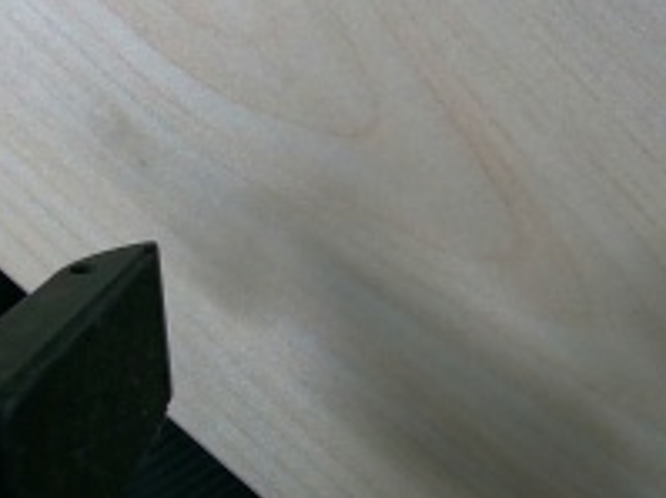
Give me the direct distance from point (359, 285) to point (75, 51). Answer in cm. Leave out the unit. 6.0
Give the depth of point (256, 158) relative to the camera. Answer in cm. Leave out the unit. 12.0
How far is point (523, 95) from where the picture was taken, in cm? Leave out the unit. 11.0
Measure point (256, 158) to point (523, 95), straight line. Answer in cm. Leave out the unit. 4.4
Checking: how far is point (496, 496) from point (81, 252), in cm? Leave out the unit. 8.3
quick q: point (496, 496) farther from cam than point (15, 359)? Yep.
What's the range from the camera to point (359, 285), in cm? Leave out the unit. 12.1
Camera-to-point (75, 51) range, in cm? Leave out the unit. 12.2
